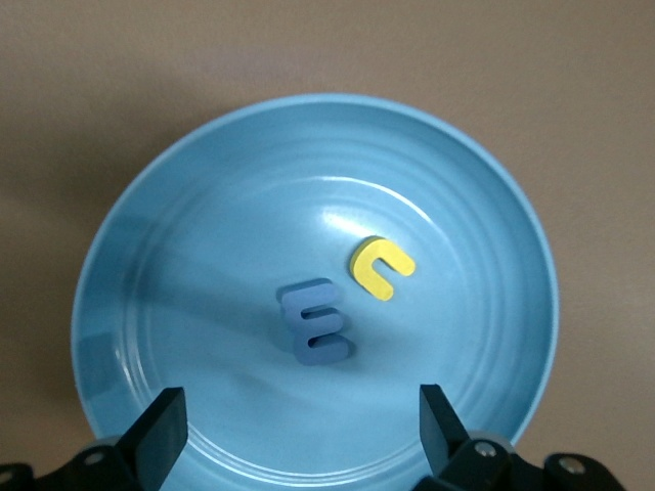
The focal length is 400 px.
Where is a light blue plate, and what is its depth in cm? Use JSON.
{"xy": [205, 257], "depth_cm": 16.5}
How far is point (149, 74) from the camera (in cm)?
15.4
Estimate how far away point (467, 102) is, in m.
0.173
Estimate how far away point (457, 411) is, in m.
0.191
